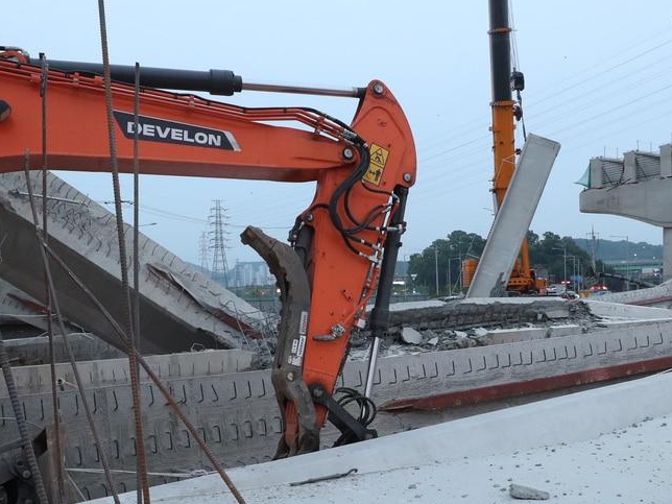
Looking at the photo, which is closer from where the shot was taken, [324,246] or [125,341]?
[125,341]

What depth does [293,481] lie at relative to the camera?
334 cm

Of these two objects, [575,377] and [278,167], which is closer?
[278,167]

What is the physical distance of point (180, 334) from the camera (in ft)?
29.3

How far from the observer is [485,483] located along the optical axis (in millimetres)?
3138

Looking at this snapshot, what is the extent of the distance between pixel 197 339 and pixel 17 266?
1.96 metres

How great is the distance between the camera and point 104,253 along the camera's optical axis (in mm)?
8173

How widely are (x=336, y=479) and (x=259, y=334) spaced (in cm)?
571

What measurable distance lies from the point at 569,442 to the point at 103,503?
2.33 metres

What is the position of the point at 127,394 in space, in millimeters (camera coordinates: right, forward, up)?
(-1693, 6383, -1199)

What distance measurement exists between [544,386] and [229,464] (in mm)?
3686

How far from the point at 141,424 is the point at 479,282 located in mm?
11303

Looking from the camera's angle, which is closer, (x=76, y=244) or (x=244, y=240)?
(x=244, y=240)

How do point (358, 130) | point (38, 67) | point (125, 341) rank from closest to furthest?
point (125, 341)
point (38, 67)
point (358, 130)

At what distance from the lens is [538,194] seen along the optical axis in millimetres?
12373

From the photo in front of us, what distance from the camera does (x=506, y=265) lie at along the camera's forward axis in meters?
12.7

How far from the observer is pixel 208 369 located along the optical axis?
700 centimetres

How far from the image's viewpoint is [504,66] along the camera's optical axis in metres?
18.2

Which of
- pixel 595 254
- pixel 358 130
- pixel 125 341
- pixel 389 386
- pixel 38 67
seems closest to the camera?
pixel 125 341

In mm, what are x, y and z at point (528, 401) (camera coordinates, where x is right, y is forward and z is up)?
(2125, 7977, -1643)

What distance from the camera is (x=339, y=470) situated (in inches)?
136

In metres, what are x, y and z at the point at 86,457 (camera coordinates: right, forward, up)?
(-2.00, 6.26, -1.69)

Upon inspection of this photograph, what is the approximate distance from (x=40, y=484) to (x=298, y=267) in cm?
260
